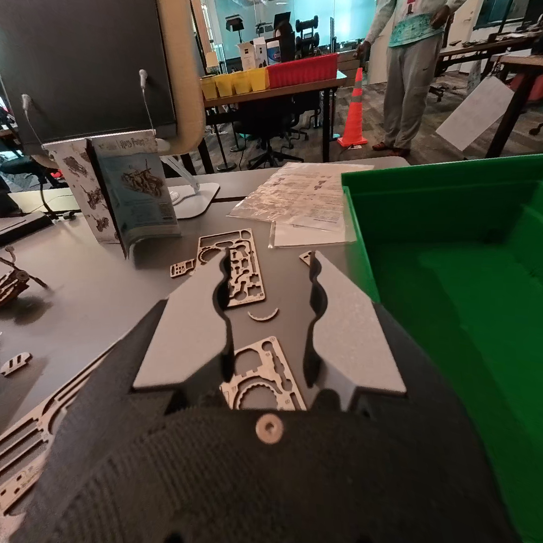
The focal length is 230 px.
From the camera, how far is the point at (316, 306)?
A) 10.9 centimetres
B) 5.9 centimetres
A

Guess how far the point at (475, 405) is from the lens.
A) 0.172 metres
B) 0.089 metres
A

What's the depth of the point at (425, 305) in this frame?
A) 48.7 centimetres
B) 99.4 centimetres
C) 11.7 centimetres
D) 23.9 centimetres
D

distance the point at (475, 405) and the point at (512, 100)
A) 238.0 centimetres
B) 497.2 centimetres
A

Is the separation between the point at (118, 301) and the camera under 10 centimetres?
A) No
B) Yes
A

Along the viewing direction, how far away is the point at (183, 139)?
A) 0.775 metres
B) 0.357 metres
B

